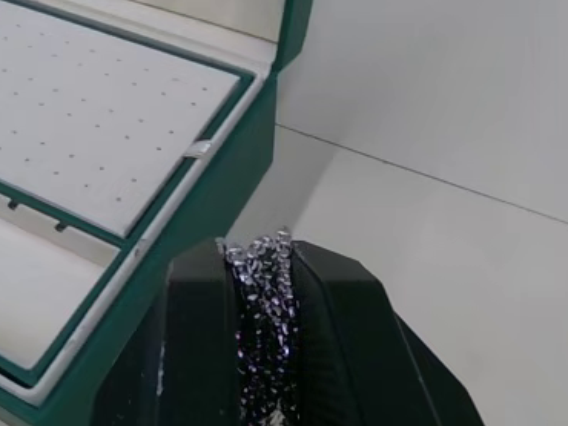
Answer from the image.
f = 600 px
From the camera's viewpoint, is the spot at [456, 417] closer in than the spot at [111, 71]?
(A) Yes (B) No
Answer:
(A)
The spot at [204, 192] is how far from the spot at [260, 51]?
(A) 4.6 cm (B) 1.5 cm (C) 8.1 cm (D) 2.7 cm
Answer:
(C)
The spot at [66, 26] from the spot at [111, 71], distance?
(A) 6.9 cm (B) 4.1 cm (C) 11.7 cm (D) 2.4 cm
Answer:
(B)
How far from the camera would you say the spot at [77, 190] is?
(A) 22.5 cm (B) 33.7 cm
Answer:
(A)
